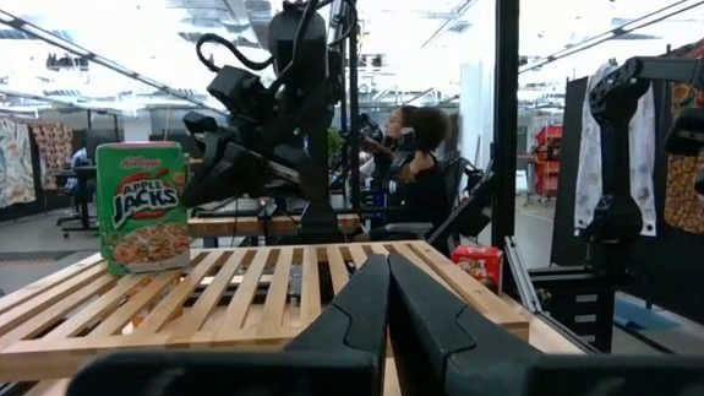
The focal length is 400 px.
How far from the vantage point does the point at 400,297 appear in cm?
8.3

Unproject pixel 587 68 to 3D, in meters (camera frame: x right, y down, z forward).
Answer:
(2.747, -1.516, 4.609)

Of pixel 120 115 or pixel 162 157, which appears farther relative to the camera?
pixel 120 115

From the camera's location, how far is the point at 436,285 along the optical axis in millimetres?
86

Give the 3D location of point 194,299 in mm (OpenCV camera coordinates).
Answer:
(-145, 94, 363)

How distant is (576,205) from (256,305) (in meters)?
3.418

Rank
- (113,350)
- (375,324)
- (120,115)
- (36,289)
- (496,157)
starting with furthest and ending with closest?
(120,115) → (496,157) → (36,289) → (113,350) → (375,324)

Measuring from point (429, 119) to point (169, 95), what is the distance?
15.190 ft

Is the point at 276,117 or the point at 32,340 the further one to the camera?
the point at 276,117

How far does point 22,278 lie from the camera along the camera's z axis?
348.3 centimetres

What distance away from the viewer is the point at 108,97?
519.4 centimetres

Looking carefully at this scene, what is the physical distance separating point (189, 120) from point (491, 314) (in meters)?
0.370

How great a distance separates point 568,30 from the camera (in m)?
4.492

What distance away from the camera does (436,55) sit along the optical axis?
4.955 metres

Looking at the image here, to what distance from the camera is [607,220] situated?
0.785 metres

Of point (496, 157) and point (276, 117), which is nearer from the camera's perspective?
point (276, 117)

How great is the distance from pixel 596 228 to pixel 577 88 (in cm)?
283.8

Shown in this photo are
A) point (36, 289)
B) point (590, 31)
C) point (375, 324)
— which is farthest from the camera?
point (590, 31)

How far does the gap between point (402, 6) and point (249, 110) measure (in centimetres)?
465.8

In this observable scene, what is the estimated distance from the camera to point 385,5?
177.26 inches

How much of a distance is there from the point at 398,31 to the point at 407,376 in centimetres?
527.2

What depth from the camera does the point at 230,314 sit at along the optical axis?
0.291 m

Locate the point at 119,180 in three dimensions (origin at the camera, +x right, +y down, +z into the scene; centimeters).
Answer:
(-21.9, -1.6, 37.2)
